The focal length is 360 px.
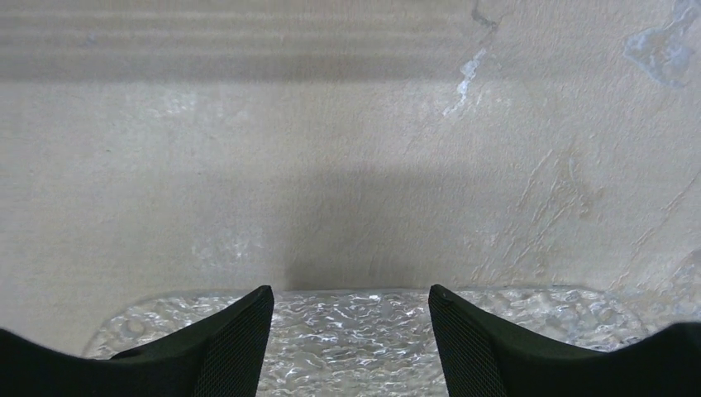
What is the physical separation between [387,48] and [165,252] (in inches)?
5.17

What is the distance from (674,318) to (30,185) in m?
0.311

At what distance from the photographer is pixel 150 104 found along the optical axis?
0.145 metres

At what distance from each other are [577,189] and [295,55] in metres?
0.137

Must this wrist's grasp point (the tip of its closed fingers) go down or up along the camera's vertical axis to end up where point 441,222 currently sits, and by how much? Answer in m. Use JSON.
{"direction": "up", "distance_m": 0.027}

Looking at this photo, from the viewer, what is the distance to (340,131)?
0.496 feet

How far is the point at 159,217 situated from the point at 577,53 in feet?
0.628

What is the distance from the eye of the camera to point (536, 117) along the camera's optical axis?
0.153 meters

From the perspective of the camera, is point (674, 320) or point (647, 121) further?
point (674, 320)

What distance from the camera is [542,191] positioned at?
161 mm

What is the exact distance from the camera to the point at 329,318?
6.81 inches

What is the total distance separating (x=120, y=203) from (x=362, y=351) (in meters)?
0.131

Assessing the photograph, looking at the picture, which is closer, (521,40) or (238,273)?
(521,40)

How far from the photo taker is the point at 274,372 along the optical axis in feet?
0.590

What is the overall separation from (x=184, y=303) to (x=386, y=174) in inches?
4.40

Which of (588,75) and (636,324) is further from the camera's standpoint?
(636,324)

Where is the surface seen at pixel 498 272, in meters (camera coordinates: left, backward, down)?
(-0.067, -0.171, 0.033)

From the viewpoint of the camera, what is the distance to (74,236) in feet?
0.519

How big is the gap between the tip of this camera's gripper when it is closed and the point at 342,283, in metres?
0.023

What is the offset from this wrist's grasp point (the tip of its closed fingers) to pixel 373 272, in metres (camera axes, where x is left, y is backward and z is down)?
(-0.010, -0.022, -0.004)

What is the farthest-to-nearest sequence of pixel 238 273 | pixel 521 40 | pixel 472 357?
pixel 238 273
pixel 521 40
pixel 472 357

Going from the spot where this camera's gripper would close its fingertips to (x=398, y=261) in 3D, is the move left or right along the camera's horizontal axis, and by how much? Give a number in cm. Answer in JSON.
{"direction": "right", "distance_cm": 2.2}

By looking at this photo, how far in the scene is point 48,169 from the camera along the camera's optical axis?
5.91 inches

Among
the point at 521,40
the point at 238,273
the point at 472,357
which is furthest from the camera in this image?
the point at 238,273

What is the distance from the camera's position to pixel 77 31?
5.41 inches

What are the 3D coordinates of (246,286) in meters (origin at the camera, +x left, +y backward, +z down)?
(0.051, -0.167, 0.039)

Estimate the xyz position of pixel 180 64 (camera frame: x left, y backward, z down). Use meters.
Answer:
(0.070, -0.142, -0.055)
